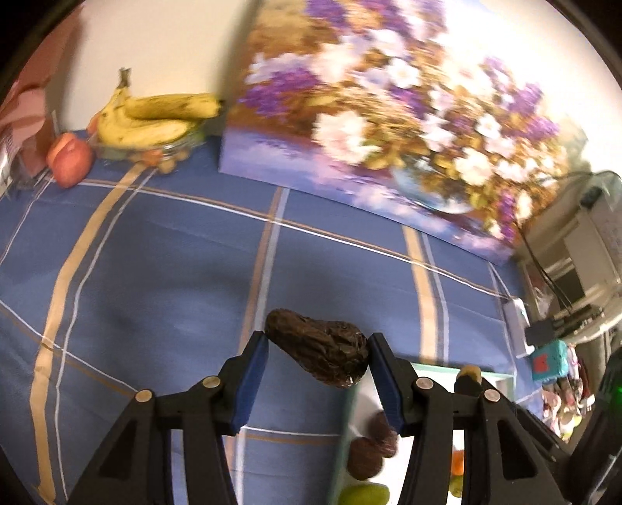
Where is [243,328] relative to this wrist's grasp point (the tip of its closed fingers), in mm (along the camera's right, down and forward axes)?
(-65, 16, 77)

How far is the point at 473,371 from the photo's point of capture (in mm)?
136

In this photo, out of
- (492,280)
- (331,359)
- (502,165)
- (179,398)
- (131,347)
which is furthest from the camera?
(492,280)

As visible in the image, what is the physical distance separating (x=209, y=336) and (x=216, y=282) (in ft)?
0.177

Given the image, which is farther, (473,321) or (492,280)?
(492,280)

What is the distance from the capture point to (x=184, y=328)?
189 millimetres

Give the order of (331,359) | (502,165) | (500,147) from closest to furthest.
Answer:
(331,359), (500,147), (502,165)

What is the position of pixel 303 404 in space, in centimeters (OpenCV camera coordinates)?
(-1.0, 11.8, 19.2)

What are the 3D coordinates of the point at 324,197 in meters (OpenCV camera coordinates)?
(0.015, -0.107, 0.326)

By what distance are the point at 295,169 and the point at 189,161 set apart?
0.160 meters

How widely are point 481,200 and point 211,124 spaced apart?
46.1cm

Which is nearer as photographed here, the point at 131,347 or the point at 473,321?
the point at 131,347

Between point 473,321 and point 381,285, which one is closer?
point 381,285

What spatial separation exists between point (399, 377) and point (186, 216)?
0.264m

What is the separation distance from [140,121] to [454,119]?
0.431 m

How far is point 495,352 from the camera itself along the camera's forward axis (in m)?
0.295

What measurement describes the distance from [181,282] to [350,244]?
0.657 ft

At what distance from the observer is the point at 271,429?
0.565 ft

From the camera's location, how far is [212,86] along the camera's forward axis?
253mm

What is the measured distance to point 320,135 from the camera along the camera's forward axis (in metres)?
0.260

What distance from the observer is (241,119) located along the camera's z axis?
0.240 m

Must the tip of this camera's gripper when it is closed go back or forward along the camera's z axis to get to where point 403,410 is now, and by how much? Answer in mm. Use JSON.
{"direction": "back", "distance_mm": 70}

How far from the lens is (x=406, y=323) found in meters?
0.262

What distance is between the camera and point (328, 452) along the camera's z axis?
174mm

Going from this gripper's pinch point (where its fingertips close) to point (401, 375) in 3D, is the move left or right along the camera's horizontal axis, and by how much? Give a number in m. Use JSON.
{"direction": "right", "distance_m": 0.031}

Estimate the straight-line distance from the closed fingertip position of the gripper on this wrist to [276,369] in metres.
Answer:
0.093

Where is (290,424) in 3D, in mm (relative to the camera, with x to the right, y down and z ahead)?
(-21, 134, 179)
